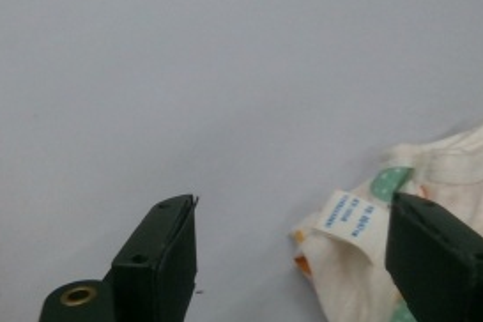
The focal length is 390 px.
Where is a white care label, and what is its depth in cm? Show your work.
Location: (352, 220)
Edges: (348, 242), (372, 204)
Span in the image = √((372 - 348)² + (242 - 204)²) = 45 px
Actual span ≈ 1.9 cm
Distance from the camera = focal length × actual span / span in the image = 390 × 1.9 / 45 = 16.5 cm
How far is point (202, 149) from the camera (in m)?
0.192
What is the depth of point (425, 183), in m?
0.166
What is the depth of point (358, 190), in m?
0.172
